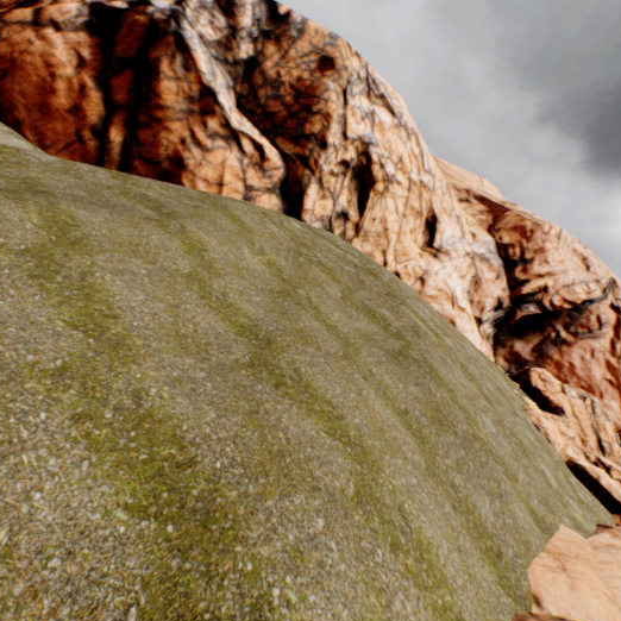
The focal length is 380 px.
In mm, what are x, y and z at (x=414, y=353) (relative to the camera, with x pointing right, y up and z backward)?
(3464, -1445, -12302)

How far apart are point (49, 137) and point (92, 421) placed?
20703 mm

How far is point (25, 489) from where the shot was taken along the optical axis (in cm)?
356

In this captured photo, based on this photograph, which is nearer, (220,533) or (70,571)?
(70,571)

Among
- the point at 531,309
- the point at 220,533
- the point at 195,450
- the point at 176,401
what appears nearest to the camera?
the point at 220,533

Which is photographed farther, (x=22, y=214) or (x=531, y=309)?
(x=531, y=309)

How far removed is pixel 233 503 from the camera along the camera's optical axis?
424 centimetres

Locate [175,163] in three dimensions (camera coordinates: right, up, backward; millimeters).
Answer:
(-6521, 7147, -19340)

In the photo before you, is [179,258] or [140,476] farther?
[179,258]

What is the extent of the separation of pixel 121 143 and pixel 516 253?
31.6m

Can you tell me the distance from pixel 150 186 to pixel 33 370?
1140 cm

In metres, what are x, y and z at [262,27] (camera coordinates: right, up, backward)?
(-2.62, 15.90, -22.28)

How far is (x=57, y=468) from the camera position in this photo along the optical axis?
12.7ft

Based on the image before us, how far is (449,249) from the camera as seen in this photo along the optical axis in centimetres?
3093

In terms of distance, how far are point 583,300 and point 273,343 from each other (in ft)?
126

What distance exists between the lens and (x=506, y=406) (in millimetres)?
14567

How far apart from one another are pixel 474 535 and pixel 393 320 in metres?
7.99

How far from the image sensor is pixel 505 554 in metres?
7.37

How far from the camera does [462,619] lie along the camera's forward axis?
16.4ft

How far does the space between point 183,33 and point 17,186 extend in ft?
47.4

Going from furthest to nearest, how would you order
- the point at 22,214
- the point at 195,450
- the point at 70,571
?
the point at 22,214 > the point at 195,450 > the point at 70,571

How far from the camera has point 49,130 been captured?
64.6 ft

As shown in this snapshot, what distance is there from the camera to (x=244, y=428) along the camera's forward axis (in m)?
5.44
